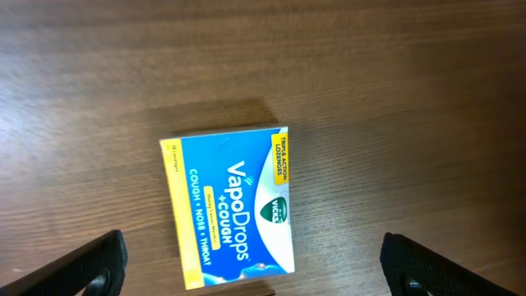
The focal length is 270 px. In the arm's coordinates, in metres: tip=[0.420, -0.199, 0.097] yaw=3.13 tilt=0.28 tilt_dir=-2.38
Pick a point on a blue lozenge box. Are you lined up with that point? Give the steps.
Blue lozenge box: pixel (227, 167)
Where the gripper would land: (235, 171)
Error right in the picture: about -0.006 m
Error up in the picture: about 0.003 m
Picture right, in the arm's axes = (cos(yaw), sin(yaw)) = (cos(3.13), sin(3.13)) = (-1.000, 0.012)
Picture up, in the arm's axes = (-sin(yaw), cos(yaw)) = (-0.012, -1.000)
Move = error right * picture right + error up * picture up = -0.006 * (-1.000, 0.012) + 0.003 * (-0.012, -1.000) = (0.006, -0.003) m
New position = tip + move = (0.420, -0.199) + (0.006, -0.003) = (0.426, -0.202) m
Distance to move = sqrt(0.006^2 + (-0.003)^2) = 0.007 m
Lined up (within 0.02 m)? 0.007 < 0.02, so yes
